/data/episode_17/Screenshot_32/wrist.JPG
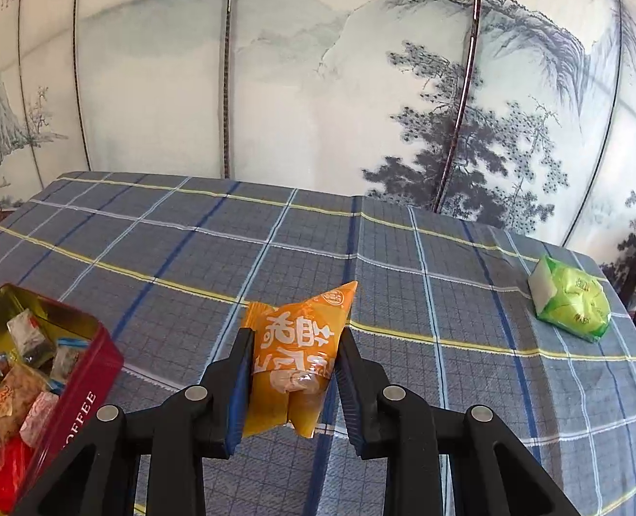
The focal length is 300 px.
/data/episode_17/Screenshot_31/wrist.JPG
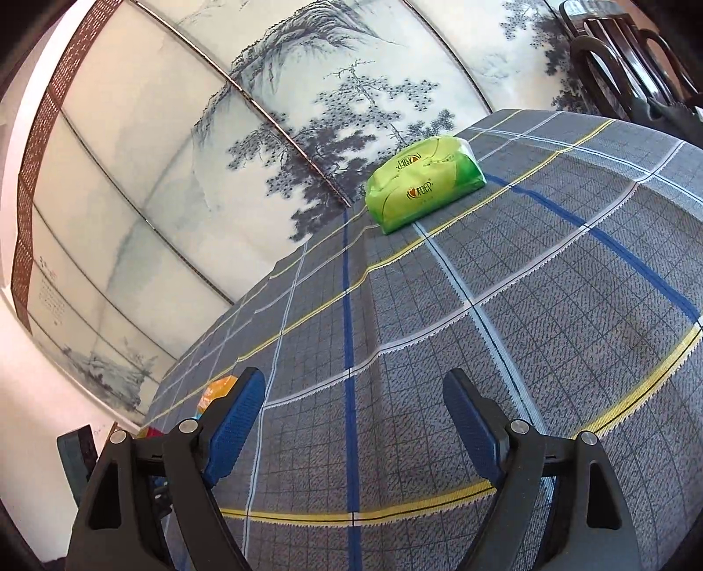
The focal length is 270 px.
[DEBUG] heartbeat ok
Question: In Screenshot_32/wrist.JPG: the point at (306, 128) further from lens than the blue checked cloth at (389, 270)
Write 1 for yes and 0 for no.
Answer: 1

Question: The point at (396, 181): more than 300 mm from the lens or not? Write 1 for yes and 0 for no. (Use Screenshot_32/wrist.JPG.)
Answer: 1

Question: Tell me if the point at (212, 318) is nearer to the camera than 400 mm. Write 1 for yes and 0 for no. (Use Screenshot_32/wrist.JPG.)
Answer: 1

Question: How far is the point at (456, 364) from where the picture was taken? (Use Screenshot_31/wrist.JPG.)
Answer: About 144 mm.

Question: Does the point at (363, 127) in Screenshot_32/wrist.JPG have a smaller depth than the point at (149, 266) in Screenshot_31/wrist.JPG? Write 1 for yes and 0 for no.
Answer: 1

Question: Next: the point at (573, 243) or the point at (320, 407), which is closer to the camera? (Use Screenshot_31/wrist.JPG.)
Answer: The point at (573, 243).

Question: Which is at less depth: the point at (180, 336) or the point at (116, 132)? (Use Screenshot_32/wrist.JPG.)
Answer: The point at (180, 336).

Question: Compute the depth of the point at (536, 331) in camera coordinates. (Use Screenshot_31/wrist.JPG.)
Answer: About 120 mm.

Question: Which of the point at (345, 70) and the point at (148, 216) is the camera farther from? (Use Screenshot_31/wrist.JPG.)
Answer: The point at (148, 216).

